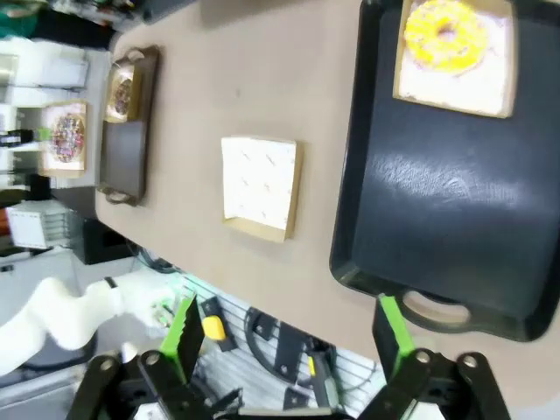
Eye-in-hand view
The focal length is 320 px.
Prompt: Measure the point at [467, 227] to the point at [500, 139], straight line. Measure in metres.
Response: about 0.107 m

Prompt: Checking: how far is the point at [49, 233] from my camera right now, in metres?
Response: about 1.479 m

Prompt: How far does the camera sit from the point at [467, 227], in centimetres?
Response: about 31.6 cm

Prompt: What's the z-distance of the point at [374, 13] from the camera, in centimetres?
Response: about 33.8 cm

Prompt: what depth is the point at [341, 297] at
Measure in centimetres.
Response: about 42.7 cm

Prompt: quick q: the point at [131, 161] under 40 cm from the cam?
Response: no

